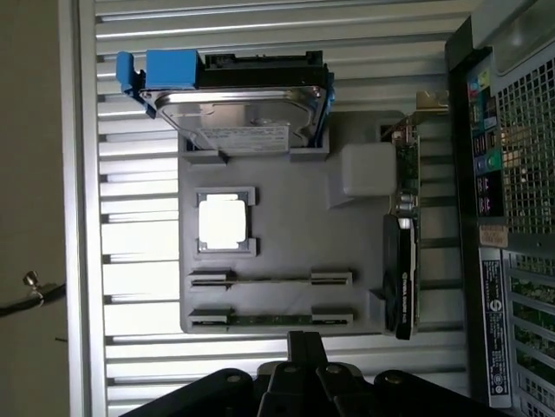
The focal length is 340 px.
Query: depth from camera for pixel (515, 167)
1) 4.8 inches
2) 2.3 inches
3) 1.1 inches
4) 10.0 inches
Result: 4
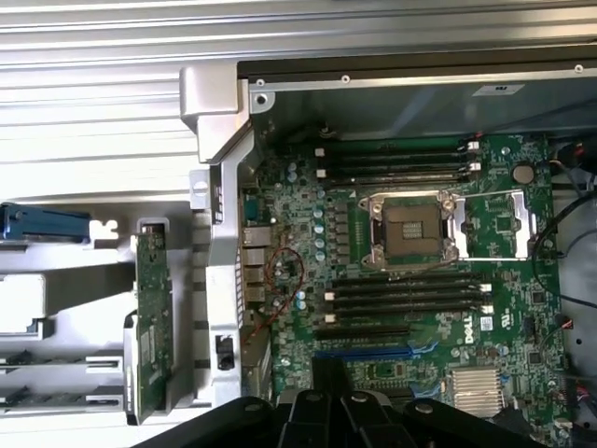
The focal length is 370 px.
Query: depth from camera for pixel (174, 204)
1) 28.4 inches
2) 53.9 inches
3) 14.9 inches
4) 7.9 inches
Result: 3
